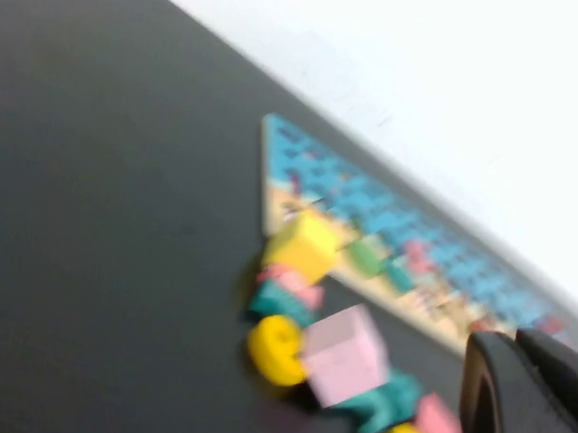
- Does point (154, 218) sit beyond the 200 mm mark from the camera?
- Yes.
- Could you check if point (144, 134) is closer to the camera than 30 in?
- Yes.
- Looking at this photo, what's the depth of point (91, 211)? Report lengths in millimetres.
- Around 298 mm.
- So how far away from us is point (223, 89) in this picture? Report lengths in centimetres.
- Looks like 52.9 cm.
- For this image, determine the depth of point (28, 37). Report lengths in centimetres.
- Roughly 37.3 cm from the viewpoint.
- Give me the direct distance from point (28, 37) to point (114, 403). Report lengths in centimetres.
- My estimate is 25.4 cm.
